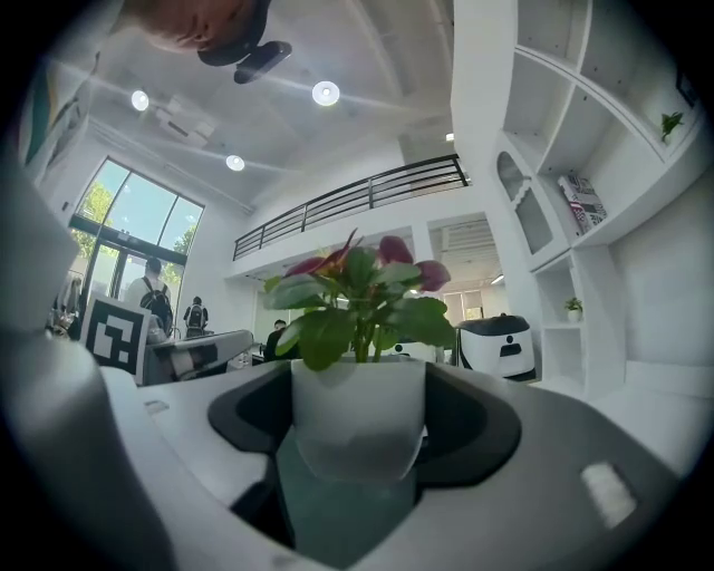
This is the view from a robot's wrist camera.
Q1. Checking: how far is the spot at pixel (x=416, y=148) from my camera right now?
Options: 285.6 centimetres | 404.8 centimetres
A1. 285.6 centimetres

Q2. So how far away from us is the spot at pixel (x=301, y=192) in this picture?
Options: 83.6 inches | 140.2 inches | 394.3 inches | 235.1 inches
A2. 140.2 inches

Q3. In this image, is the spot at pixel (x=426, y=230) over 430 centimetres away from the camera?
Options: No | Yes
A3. No

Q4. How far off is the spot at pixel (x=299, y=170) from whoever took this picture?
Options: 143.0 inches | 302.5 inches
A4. 143.0 inches

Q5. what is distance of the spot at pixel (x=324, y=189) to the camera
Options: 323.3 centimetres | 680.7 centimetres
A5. 323.3 centimetres

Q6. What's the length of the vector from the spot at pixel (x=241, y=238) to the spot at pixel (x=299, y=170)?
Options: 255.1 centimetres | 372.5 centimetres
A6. 255.1 centimetres

